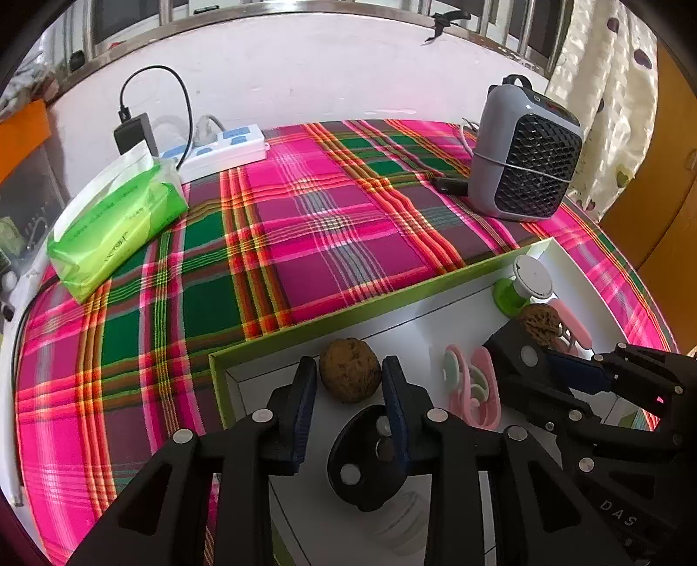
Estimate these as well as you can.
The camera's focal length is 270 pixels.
Ignore everything else; how wide is the brown walnut?
0.027 m
Is the white power strip farther from the camera than the brown walnut, or is it the other way around?
the white power strip
